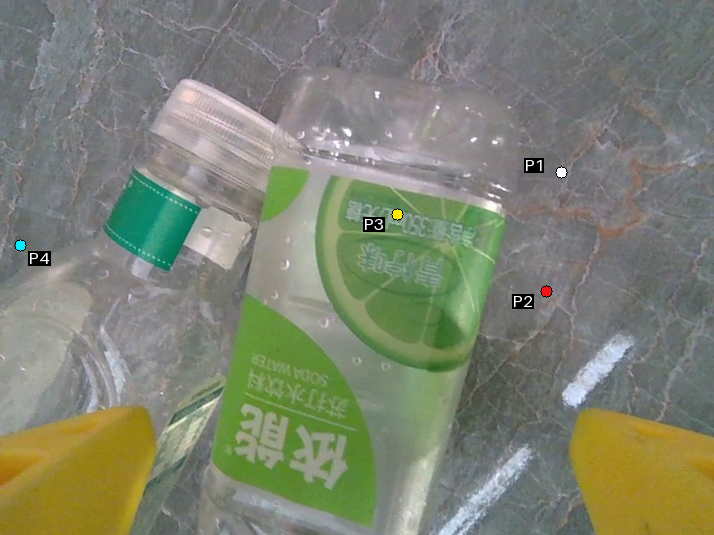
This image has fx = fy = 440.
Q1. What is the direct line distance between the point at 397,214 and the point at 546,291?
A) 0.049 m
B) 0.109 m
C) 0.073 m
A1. C) 0.073 m

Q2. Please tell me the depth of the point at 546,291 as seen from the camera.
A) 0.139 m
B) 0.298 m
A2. A) 0.139 m

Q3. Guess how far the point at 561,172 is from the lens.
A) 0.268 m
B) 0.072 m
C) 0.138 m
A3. C) 0.138 m

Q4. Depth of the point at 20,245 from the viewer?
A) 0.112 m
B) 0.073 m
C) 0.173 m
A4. C) 0.173 m

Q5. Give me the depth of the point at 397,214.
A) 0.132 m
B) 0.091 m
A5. B) 0.091 m

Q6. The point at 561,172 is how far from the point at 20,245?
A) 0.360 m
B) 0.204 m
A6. B) 0.204 m

